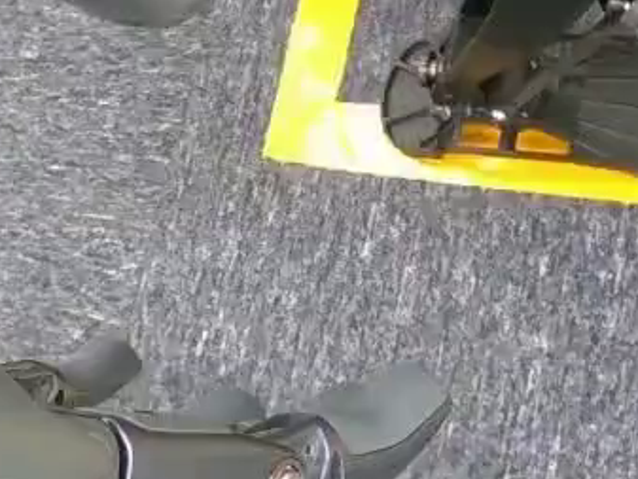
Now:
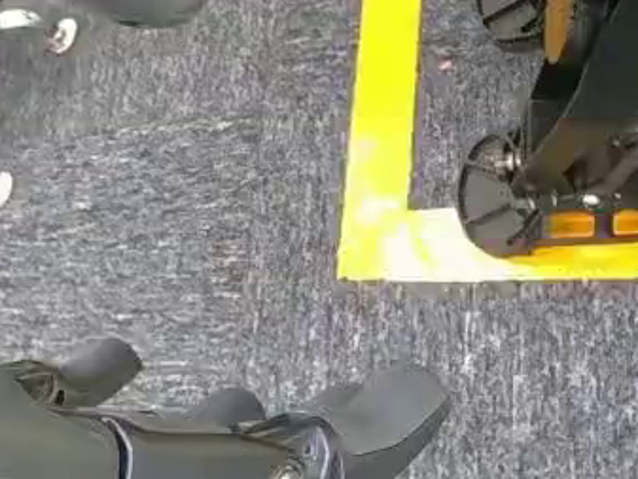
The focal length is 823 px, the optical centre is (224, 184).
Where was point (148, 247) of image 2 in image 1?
[89, 103]
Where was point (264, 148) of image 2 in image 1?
[211, 22]
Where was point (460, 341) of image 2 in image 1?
[364, 229]
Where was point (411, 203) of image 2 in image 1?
[341, 95]
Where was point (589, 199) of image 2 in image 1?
[497, 115]
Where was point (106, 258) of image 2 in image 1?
[47, 109]
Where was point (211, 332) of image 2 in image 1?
[137, 192]
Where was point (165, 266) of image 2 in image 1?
[103, 124]
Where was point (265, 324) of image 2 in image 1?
[189, 191]
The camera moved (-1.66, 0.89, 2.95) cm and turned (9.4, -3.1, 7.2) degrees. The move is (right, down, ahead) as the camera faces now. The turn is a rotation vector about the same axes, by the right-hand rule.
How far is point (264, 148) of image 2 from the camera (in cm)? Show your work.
In image 1: (211, 22)
Lens distortion: small
Corrected for the turn = (211, 22) rotated by (-9.4, 3.1, -7.2) degrees = (244, 159)
Disparity in x = 244 - 264 = -20 px
Pixels from centre = 244 - 224 = 20 px
Depth = (focal length × move right - pixels from centre × move ahead) / disparity = (823 × (-1.66) - 20 × 2.95) / (-20) = (-1366.18 - 59) / (-20) = -1425.18 / (-20) = 71.3 cm
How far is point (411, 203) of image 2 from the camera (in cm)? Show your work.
In image 1: (341, 95)
Lens distortion: small
Corrected for the turn = (341, 95) rotated by (-9.4, 3.1, -7.2) degrees = (382, 213)
Disparity in x = 382 - 411 = -29 px
Pixels from centre = 382 - 224 = 158 px
Depth = (focal length × move right - pixels from centre × move ahead) / disparity = (823 × (-1.66) - 158 × 2.95) / (-29) = (-1366.18 - 466.1) / (-29) = -1832.28 / (-29) = 63.2 cm
